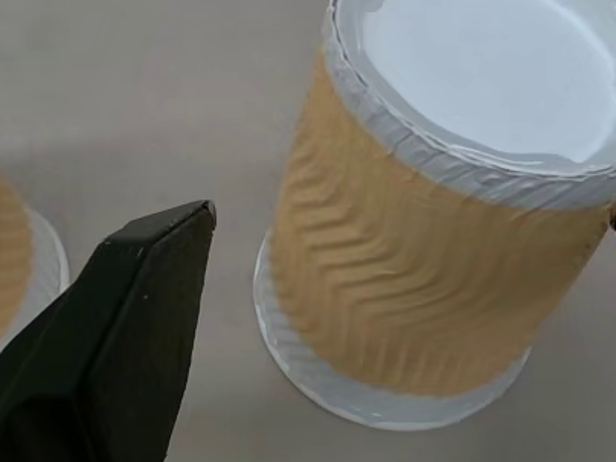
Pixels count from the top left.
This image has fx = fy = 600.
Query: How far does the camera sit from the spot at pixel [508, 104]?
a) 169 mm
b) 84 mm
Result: b
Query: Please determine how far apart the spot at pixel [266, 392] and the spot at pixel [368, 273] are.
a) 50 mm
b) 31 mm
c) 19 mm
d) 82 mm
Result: a
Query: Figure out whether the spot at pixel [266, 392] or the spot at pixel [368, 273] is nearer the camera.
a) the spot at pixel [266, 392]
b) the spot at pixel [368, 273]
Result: b
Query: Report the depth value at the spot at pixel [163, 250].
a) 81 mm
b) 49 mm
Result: a
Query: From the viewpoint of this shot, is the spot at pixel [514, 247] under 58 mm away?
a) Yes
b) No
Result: b
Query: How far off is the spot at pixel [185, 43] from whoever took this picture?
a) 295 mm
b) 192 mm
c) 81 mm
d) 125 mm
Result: b
